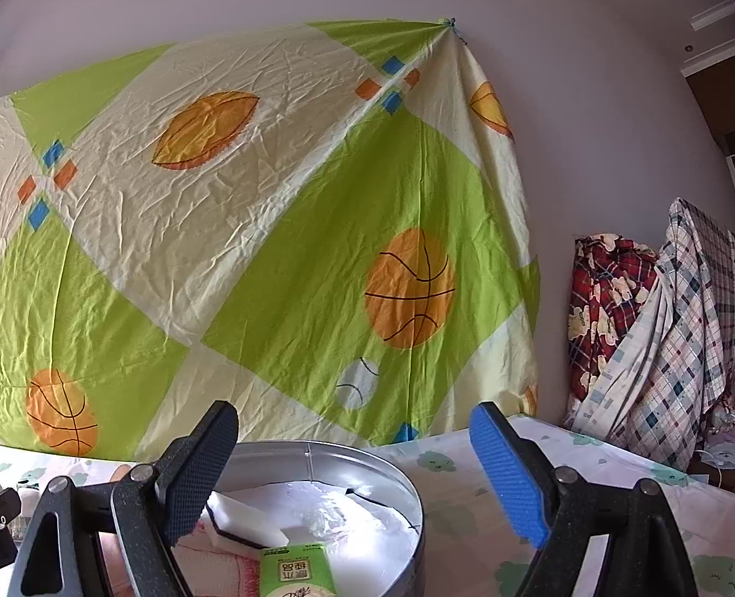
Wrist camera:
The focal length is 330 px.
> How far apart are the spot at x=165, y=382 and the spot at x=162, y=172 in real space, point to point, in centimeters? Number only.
27.8
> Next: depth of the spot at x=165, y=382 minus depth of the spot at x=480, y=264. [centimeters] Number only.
-10.5
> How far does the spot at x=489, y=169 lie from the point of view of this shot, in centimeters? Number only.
48.2
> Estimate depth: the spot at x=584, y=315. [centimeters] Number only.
51.4
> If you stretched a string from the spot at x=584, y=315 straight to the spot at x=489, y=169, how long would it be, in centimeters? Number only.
31.4
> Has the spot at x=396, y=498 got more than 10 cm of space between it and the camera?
yes
